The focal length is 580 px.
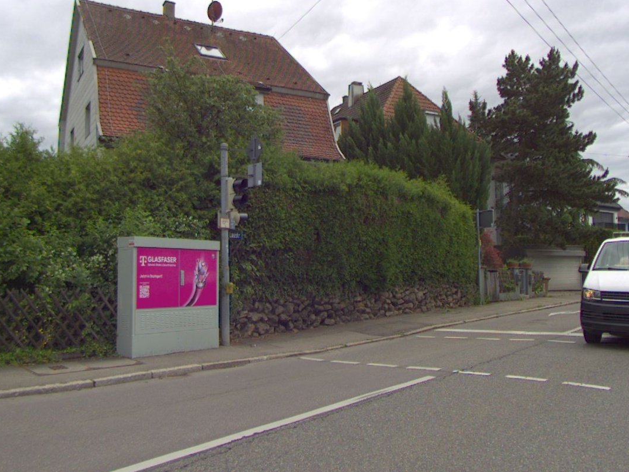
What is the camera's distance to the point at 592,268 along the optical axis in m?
11.1

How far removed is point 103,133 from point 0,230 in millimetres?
7576

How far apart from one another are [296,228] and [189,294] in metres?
3.46

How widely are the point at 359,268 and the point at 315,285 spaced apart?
1735mm

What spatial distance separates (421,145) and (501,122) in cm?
1050

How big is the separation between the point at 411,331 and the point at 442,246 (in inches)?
265

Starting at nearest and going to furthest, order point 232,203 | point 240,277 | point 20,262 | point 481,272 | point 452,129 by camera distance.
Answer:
point 20,262 < point 232,203 < point 240,277 < point 481,272 < point 452,129

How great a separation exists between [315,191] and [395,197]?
3746 mm

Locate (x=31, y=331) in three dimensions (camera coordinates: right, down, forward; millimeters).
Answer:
(-4609, 1485, 9000)

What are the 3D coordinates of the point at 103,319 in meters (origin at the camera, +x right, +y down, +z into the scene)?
(-3.54, 1.36, 9.41)

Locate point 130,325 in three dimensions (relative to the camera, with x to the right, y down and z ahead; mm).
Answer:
(-2983, 1386, 9120)

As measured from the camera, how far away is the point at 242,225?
12.0 metres

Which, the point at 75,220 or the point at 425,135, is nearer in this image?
the point at 75,220

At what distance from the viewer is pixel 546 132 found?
1324 inches

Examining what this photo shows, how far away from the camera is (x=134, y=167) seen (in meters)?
10.9

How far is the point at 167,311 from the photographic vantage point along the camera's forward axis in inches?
383

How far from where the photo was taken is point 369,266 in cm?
1565

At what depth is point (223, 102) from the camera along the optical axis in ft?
40.7

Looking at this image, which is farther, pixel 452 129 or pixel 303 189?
pixel 452 129

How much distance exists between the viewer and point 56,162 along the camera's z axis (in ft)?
37.2

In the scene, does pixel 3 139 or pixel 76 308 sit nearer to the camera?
pixel 76 308

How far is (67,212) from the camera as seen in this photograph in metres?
10.4

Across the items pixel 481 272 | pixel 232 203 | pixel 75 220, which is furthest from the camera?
pixel 481 272
